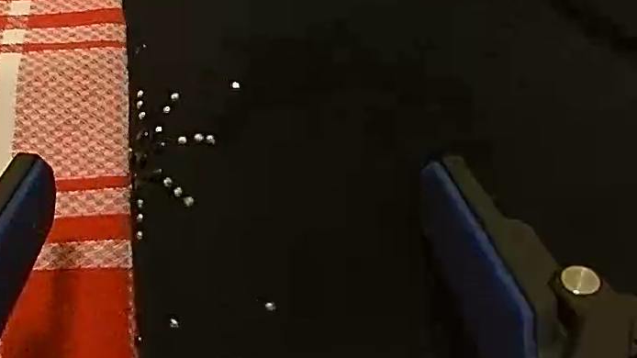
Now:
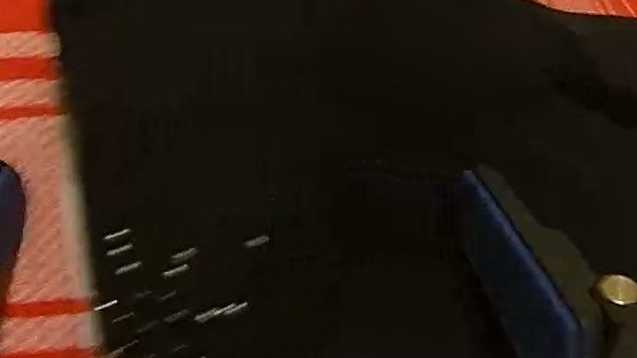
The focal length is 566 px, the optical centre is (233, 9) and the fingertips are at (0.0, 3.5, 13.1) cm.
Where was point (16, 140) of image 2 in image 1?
[90, 65]
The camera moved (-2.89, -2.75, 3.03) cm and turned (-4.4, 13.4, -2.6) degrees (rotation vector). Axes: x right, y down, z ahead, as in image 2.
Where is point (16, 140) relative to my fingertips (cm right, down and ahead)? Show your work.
Same point in image 1: (90, 65)
Lens distortion: large, but it mostly cancels out here
Corrected for the turn = (90, 65) rotated by (4.4, -13.4, 2.6) degrees = (-63, 14)
Parallax in y = 14 − 140 = -126 px
Pixels from centre = 14 − 9 = 5 px
Depth = (focal length × move down − pixels from centre × move ahead) ÷ parallax = (566 × (-2.75) − 5 × 3.03) ÷ (-126) = (-1556.5 − 15.15) ÷ (-126) = -1571.65 ÷ (-126) = 12.5 cm
Right of the camera ≈ -5.1 cm
Down from the camera ≈ 3.1 cm
Offset = (right, down, depth) − fingertips = (-5.1, 3.1, 12.5) − (0.0, 3.5, 13.1) = (-5.1, -0.4, -0.6) cm
Between the fingers? no
